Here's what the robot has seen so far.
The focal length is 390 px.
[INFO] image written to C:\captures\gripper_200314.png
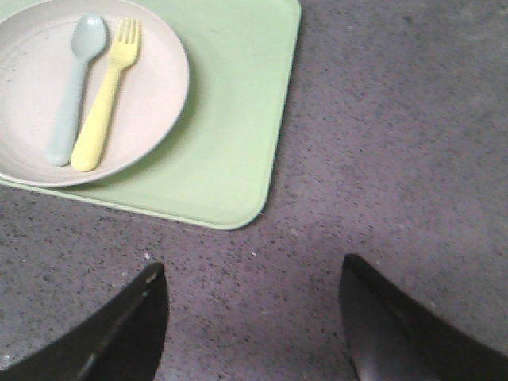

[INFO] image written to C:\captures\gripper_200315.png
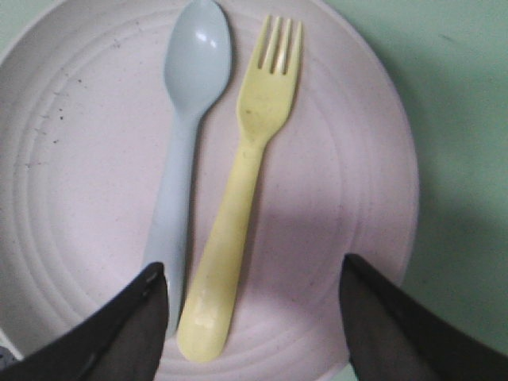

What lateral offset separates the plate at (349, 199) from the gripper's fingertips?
Right by 1.6 inches
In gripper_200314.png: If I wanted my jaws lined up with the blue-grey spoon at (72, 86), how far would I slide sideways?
Left by 6.5 inches
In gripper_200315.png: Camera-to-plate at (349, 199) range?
~7.1 inches
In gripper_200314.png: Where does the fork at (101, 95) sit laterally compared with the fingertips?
Left by 5.4 inches
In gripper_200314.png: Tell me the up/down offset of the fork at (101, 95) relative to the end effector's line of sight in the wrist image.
Up by 0.8 inches
